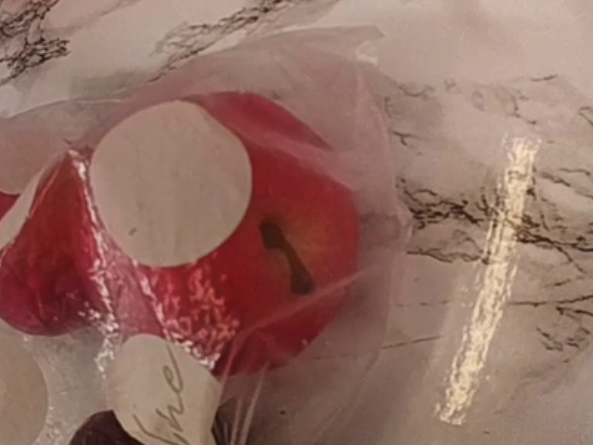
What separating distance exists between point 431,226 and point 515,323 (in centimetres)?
3.8

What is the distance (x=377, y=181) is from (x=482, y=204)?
0.033m

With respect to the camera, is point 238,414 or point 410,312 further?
point 410,312

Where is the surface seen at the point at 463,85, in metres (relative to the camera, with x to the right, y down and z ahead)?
(0.055, -0.044, 0.156)

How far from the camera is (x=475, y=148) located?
150 mm

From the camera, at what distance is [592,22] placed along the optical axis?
14.1cm

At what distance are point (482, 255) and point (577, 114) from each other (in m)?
0.052

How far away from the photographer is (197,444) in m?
0.084

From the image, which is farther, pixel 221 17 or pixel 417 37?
pixel 221 17

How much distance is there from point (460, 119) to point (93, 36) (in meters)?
0.200

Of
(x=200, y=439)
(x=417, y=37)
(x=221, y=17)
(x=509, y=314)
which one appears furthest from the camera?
(x=221, y=17)

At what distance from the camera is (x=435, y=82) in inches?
6.32

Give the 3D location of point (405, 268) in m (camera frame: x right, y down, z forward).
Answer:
(0.033, 0.014, 0.151)

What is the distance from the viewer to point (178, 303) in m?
0.086

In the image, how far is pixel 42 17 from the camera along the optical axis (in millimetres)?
285

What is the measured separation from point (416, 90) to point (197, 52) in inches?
3.93

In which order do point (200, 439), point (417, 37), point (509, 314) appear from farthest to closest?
point (417, 37), point (509, 314), point (200, 439)

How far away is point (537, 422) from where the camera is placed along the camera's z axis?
0.123 meters

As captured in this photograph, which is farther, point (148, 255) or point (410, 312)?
point (410, 312)

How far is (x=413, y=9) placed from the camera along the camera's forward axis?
0.558ft

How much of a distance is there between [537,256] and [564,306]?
0.053 feet

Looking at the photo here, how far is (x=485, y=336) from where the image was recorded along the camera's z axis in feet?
0.446

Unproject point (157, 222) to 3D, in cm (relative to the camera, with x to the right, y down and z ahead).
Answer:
(-2.5, 0.0, 8.8)
